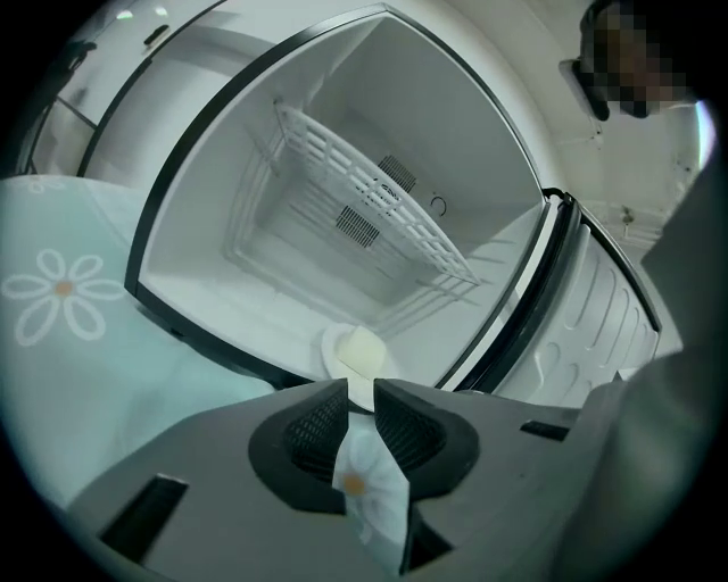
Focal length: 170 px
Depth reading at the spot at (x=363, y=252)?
about 34.8 cm
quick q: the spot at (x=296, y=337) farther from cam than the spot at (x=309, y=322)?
no
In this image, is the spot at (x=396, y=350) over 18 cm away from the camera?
yes
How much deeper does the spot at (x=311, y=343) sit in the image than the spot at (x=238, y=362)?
about 7.0 cm
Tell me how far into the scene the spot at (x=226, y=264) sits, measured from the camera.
about 22.4 cm
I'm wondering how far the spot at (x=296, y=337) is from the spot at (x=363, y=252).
about 21.5 cm
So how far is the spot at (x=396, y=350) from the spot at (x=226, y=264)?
about 33.0 cm
